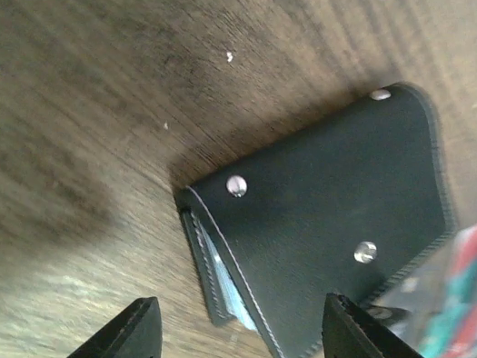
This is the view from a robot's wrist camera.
Give an estimate of the overall length of the card holder at pixel (339, 207). Report lengths in centimetres. Number only.
Answer:
11.3
Please give distance of the card holder at pixel (339, 207) from the round metal stud at pixel (235, 183). Report lengths in centimetres. Number only.
Answer:
4.3
